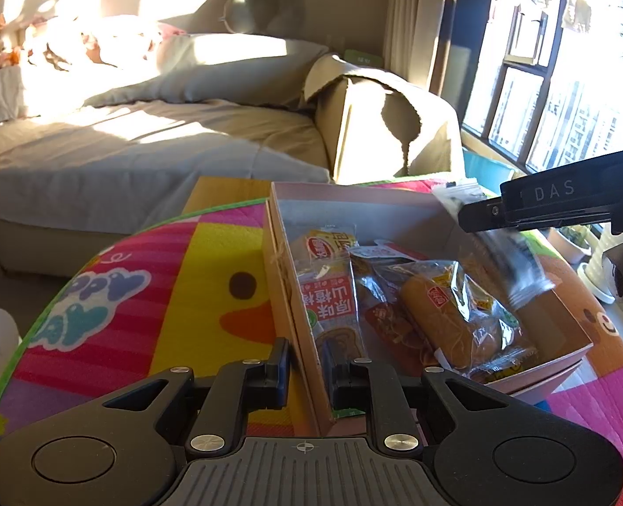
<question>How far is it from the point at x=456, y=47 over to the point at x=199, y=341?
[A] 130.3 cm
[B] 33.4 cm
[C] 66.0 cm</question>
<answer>A</answer>
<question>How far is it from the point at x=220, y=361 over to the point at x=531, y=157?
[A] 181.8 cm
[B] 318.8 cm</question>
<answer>B</answer>
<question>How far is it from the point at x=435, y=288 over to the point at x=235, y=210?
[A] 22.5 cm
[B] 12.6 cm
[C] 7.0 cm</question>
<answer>A</answer>
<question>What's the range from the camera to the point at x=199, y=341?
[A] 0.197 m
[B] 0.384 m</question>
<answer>A</answer>
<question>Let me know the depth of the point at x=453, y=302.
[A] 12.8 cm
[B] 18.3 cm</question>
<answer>B</answer>
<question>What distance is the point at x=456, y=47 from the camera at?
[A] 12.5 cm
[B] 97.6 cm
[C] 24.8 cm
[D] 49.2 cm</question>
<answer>B</answer>
